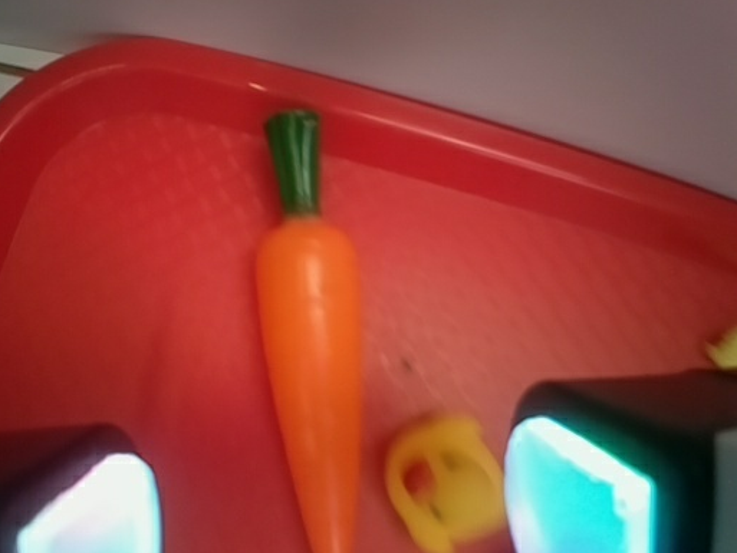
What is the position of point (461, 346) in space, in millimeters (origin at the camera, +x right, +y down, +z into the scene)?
(29, 22, 150)

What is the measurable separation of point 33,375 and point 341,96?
0.125 metres

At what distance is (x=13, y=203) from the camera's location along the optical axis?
13.4 centimetres

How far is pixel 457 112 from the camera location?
0.502ft

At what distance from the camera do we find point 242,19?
0.132 metres

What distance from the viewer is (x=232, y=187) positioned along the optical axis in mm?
149

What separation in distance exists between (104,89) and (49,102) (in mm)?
17

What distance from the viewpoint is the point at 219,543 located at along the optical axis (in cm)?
12.8

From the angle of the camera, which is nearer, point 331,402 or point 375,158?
point 331,402

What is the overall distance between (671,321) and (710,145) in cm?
5.9

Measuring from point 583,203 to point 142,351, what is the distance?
0.147 meters

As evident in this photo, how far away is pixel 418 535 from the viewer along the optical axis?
0.124m

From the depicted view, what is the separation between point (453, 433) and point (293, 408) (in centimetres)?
4.3

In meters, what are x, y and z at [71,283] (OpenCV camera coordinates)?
(-0.089, 0.002, 0.135)

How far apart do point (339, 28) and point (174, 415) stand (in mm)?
120

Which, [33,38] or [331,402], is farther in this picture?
[33,38]

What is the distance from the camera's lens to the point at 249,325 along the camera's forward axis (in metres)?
0.141

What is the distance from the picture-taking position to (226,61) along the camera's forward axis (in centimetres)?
14.6

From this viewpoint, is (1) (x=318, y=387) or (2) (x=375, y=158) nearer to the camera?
(1) (x=318, y=387)

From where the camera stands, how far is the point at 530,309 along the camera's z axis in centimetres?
15.6

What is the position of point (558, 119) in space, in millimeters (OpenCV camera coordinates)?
(59, -48, 147)
